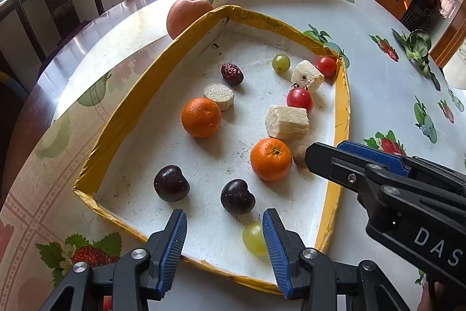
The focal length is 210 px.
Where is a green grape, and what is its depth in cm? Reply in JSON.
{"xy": [253, 238], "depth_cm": 14.3}
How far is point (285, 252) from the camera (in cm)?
7.7
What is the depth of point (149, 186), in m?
0.165
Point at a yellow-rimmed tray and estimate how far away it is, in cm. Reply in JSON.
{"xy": [143, 138], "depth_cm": 18.0}
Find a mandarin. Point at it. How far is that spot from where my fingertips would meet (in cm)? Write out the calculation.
Where the fingertips would meet: pixel (224, 214), depth: about 13.1 cm
Mandarin: pixel (201, 113), depth: about 16.6 cm
Ahead = object depth - fingertip depth = 16.6 - 13.1 = 3.5 cm
Right of the fingertips: about -1.8 cm
Down from the fingertips: about -7.3 cm
Straight-line distance = sqrt(ahead^2 + right^2 + down^2) = sqrt(3.5^2 + (-1.8)^2 + (-7.3)^2) = 8.3 cm
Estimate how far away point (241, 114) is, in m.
0.206
